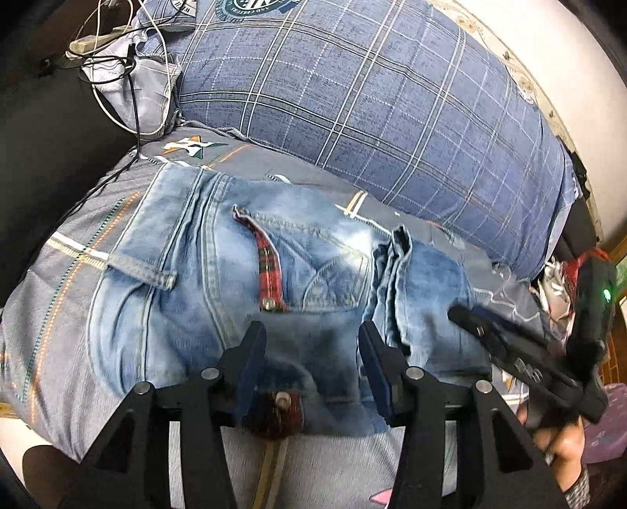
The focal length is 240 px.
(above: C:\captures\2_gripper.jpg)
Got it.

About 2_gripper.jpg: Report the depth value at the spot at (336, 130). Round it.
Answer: Around 14 in
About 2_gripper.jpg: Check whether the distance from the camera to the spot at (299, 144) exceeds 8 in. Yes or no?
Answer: Yes
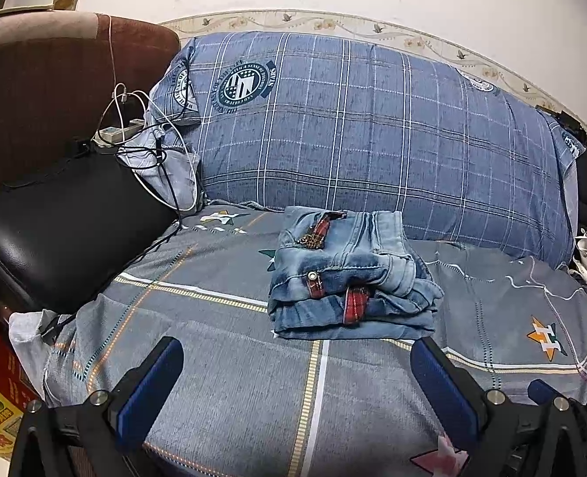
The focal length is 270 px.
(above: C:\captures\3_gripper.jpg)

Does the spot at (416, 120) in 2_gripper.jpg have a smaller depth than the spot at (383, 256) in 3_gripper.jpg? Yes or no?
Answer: No
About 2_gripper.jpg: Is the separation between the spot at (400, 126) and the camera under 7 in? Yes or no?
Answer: No
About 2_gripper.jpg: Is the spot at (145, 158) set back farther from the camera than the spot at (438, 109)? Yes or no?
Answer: No
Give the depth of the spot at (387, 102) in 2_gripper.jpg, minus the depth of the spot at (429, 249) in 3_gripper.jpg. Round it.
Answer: -7 in
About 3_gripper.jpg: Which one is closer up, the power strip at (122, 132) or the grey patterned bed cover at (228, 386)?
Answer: The grey patterned bed cover
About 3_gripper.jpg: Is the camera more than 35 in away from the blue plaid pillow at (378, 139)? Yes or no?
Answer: No
